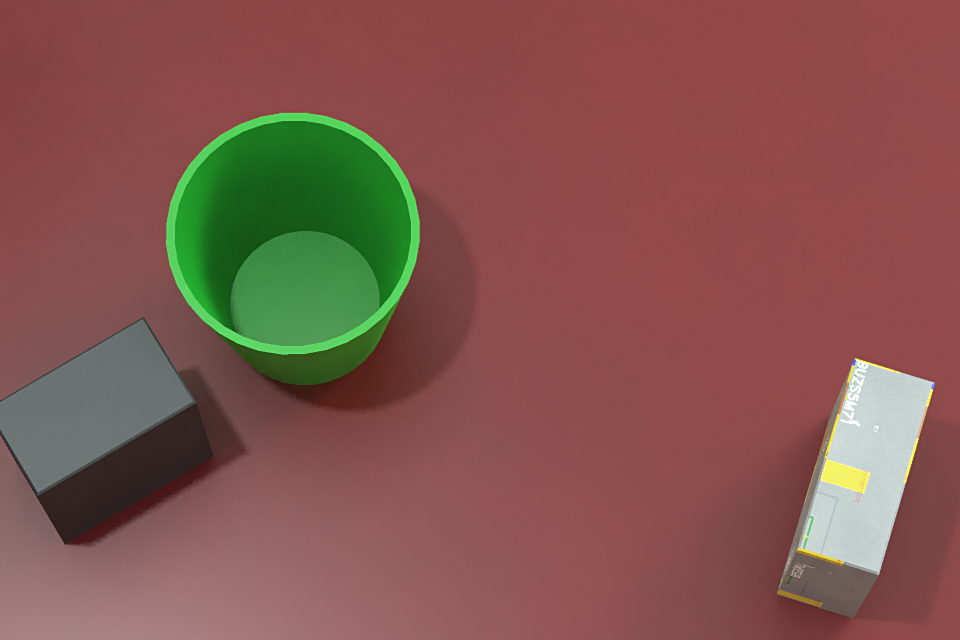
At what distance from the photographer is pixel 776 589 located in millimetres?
1212

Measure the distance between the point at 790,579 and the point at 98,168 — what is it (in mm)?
309

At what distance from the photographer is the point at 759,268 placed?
4.090 feet

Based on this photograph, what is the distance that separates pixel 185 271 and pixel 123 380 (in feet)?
0.148

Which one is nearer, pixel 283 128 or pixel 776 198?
pixel 283 128

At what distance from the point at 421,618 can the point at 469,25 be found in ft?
0.768

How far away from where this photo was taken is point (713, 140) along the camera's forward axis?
126.1cm

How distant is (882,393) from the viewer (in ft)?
3.771

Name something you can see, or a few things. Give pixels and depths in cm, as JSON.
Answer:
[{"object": "cup", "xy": [294, 243], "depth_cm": 124.5}]

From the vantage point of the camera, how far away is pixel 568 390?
1.233 meters

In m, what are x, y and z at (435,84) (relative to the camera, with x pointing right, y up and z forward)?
(-0.017, 0.091, 1.267)

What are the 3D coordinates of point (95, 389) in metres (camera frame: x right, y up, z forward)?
(-0.135, -0.024, 1.149)

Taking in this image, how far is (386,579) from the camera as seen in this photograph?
1.213 meters

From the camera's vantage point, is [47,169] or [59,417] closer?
[59,417]

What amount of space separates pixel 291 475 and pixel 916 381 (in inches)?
9.37

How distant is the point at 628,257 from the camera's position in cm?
124.8

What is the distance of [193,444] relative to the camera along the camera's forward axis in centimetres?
119.4
